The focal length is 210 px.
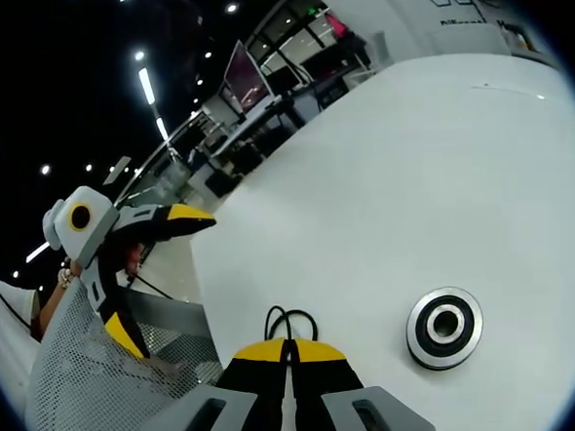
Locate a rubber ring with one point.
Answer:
(288, 323)

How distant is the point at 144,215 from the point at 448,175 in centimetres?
29.3

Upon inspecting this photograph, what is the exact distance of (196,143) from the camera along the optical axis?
292.3 cm

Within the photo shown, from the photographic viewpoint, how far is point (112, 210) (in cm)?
16.8

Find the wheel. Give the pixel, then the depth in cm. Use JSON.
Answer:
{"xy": [444, 327], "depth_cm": 6.4}

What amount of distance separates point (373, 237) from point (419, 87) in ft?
1.370

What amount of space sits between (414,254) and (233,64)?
0.778 metres

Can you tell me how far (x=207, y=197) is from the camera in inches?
127.27

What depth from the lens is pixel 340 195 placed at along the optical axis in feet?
0.729

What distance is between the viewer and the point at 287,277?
0.603 ft

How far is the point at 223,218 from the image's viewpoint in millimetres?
416

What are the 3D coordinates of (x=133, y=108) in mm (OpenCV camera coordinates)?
(-2622, -1923, 2451)

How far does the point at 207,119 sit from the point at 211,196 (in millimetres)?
2256

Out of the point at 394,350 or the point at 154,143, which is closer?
the point at 394,350

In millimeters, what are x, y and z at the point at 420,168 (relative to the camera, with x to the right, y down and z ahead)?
(133, -51, 173)

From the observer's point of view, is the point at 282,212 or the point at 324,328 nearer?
the point at 324,328

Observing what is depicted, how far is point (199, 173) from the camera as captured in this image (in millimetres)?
3082

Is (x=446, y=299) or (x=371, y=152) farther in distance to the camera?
(x=371, y=152)

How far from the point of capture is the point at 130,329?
4.41 inches
